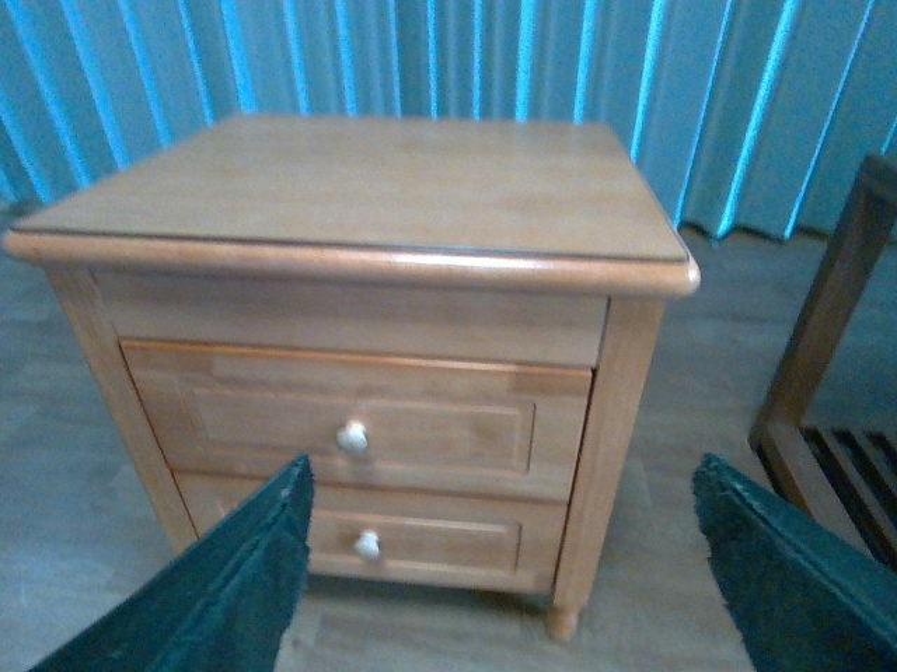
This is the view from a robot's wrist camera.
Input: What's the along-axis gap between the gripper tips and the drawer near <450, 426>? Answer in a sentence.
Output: In the gripper's forward direction, the gap from the tips to the drawer near <450, 426> measures 11 inches.
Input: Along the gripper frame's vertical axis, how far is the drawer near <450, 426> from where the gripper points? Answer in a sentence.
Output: The gripper's vertical error to the drawer near <450, 426>, expressed in its own frame, is 9 inches down.
